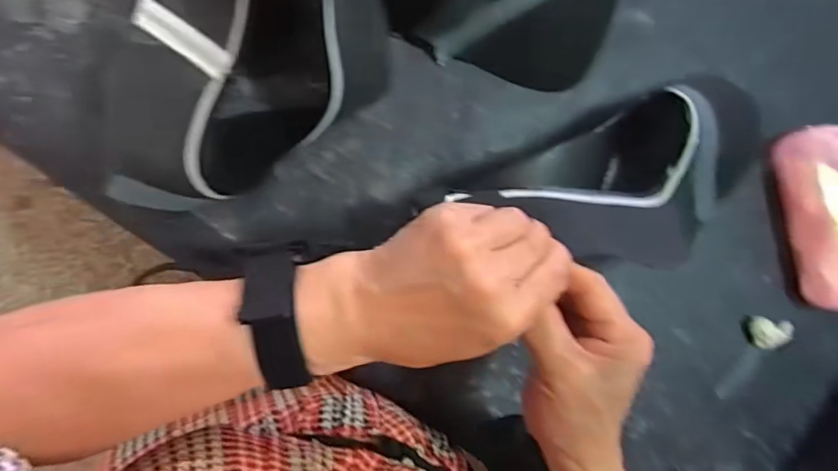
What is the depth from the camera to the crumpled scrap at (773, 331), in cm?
42.2
